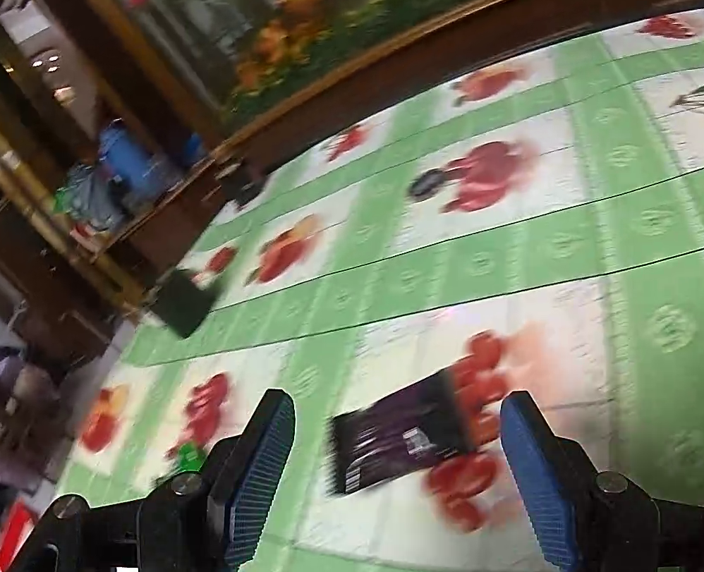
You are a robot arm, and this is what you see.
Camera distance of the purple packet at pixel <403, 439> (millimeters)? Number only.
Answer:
187
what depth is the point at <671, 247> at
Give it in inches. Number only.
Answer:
6.4
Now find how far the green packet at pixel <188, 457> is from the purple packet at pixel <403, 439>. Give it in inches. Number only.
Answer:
6.9
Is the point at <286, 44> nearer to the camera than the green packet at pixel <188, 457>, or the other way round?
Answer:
green packet at pixel <188, 457>
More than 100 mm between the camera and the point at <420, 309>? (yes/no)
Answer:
yes
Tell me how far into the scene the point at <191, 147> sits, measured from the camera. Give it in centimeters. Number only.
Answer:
151.9
